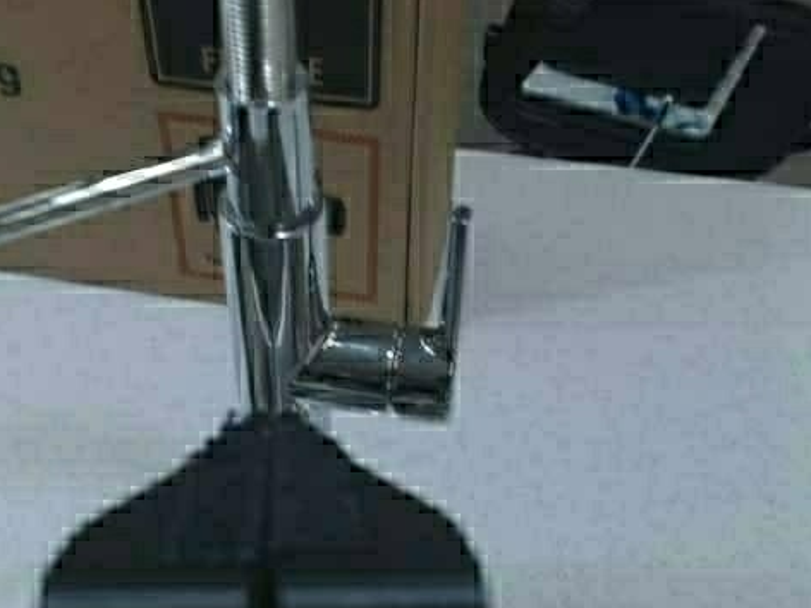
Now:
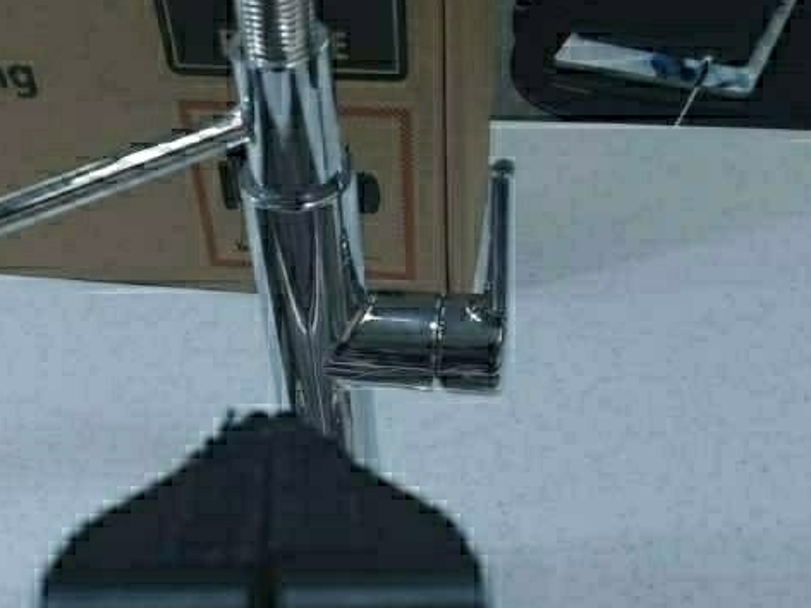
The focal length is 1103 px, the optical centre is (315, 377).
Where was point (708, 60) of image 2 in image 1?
[668, 100]
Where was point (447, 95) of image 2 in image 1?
[418, 130]
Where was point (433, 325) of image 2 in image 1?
[390, 354]
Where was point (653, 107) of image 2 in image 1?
[613, 144]
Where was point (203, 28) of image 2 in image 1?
[187, 44]
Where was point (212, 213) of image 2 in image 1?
[184, 227]
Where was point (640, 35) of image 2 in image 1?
[604, 70]
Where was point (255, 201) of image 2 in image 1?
[231, 228]
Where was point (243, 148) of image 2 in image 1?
[223, 178]
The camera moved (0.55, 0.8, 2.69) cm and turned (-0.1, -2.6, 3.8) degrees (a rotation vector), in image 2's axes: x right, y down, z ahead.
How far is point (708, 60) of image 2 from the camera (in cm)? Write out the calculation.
Match in image 1: (668, 100)
Lens distortion: small
With the camera's turn undone = (668, 100) rotated by (0.1, 2.6, -3.8) degrees = (705, 69)
Disparity in y = 69 − 60 = 9 px, too small to triangulate
Estimated depth ≈ 152.3 cm
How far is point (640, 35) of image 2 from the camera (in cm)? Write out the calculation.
Match in image 1: (604, 70)
Lens distortion: small
With the camera's turn undone = (604, 70) rotated by (0.1, 2.6, -3.8) degrees = (637, 44)
Disparity in y = 44 − 35 = 9 px, too small to triangulate
Estimated depth ≈ 159.2 cm
